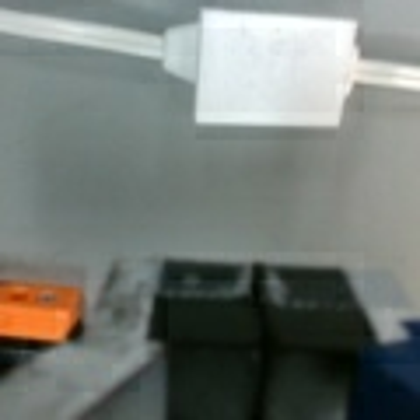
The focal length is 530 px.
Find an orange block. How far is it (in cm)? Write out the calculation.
Location: (43, 313)
Opposite edges: (42, 285), (42, 341)
Apparent size = 341 − 285 = 56 px
True size ≈ 2.1 cm
Depth = focal length × true size ÷ apparent size = 530 × 2.1 ÷ 56 = 19.9 cm
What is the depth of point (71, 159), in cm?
18.6
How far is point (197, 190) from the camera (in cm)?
19.0
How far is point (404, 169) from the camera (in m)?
0.186
